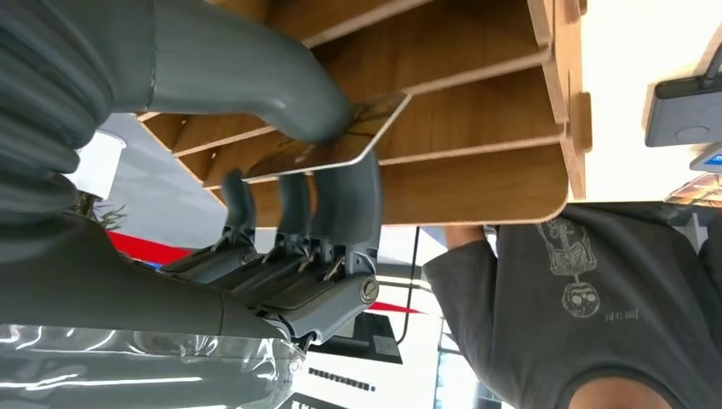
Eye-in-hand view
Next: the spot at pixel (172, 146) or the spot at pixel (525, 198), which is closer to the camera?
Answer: The spot at pixel (525, 198) is closest.
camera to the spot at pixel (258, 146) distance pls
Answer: The spot at pixel (258, 146) sits about 249 mm away.
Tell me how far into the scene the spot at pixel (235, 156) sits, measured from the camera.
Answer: The camera is 259 mm from the spot at pixel (235, 156).
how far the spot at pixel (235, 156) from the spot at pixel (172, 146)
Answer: ~40 mm
